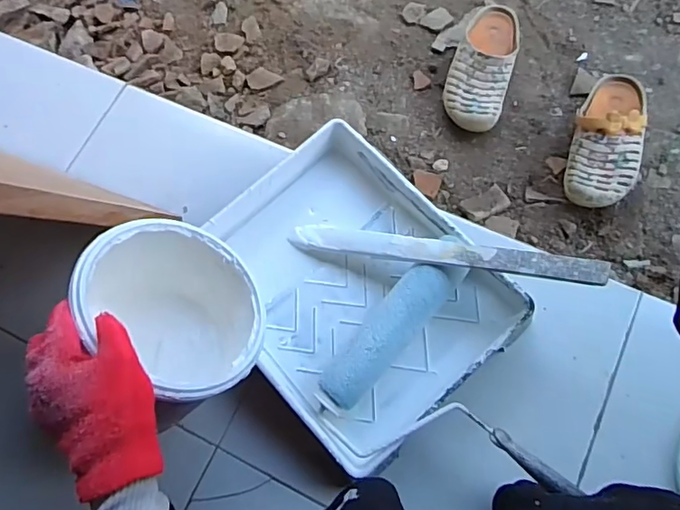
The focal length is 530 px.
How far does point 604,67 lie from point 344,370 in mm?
704

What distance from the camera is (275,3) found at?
101.1 centimetres

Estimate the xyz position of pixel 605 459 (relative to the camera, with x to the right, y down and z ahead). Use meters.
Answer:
(0.308, 0.238, 0.608)

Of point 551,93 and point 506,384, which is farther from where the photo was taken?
point 551,93

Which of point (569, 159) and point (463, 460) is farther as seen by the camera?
point (569, 159)

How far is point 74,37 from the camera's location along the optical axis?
41.00 inches

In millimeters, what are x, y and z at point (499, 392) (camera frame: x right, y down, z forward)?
(201, 173, 662)

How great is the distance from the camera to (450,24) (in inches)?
37.06

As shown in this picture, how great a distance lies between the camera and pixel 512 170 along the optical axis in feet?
2.801

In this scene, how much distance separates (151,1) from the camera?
3.452 ft

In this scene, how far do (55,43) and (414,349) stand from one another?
0.928m

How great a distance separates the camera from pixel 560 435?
0.633 metres

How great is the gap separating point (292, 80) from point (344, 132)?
0.313m

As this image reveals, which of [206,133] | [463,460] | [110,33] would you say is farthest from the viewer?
[110,33]

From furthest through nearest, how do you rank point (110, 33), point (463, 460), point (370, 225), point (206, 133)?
point (110, 33)
point (206, 133)
point (370, 225)
point (463, 460)

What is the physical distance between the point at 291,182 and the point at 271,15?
47.1cm

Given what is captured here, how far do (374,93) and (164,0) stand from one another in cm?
47.7

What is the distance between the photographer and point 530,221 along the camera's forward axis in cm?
82.5

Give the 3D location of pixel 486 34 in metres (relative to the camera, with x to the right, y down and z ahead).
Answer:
(0.256, -0.384, 0.916)

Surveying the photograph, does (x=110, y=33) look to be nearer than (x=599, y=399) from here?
No

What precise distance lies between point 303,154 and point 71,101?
0.414 m

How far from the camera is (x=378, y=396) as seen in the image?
2.022ft

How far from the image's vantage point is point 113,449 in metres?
0.392
